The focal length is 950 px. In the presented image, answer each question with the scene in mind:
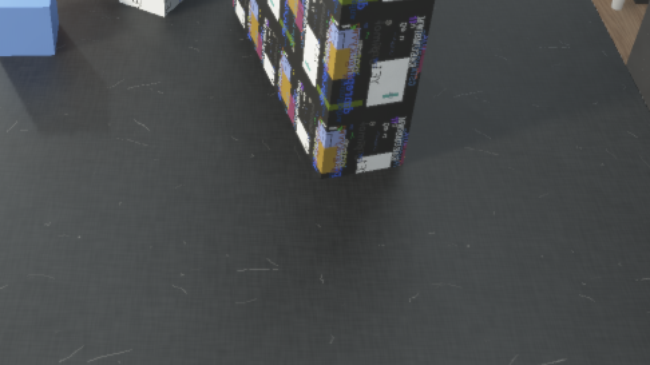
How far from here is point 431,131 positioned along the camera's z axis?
25.40 inches

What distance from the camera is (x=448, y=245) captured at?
0.570 metres

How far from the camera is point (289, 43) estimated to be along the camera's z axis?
61.2cm

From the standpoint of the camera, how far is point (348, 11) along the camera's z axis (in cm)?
51.6

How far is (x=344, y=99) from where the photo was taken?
1.836 feet
